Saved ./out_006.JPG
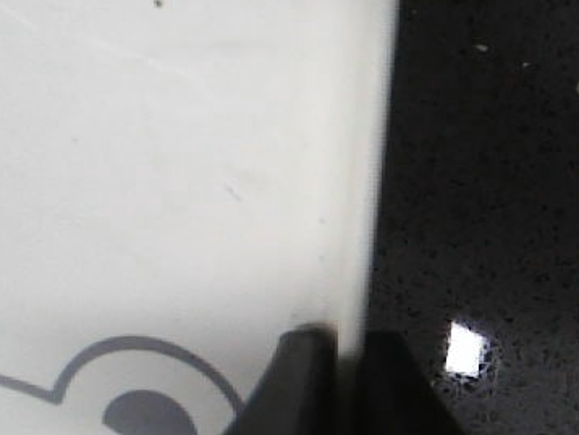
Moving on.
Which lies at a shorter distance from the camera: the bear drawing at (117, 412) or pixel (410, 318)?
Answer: Of the bear drawing at (117, 412) and pixel (410, 318), the one in front from the camera's view is the bear drawing at (117, 412).
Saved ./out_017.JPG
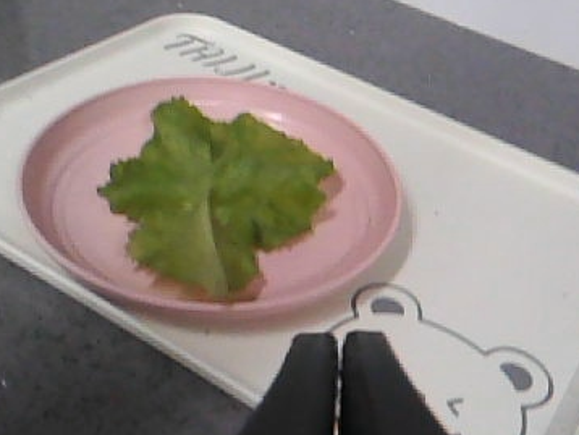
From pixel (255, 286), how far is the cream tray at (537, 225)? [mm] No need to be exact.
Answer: Pixel (255, 286) and the cream tray at (537, 225) sit about 187 millimeters from each other.
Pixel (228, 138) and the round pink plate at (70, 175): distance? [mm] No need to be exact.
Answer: Straight-line distance, pixel (228, 138) to the round pink plate at (70, 175): 89 millimeters.
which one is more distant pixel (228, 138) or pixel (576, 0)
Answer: In this photo, of pixel (228, 138) and pixel (576, 0), the more distant one is pixel (576, 0).
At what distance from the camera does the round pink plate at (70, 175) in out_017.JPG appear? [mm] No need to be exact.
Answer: The round pink plate at (70, 175) in out_017.JPG is at a depth of 442 millimeters.
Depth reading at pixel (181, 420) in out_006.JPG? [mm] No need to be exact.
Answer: Pixel (181, 420) in out_006.JPG lies at roughly 149 millimeters from the camera.
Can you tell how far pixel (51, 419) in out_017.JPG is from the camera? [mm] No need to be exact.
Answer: Measured from the camera, pixel (51, 419) in out_017.JPG is 335 millimeters away.
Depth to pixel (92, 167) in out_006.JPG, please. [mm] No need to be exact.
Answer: Pixel (92, 167) in out_006.JPG lies at roughly 134 millimeters from the camera.
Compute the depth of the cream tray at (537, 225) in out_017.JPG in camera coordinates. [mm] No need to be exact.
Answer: The camera depth at the cream tray at (537, 225) in out_017.JPG is 474 millimeters.
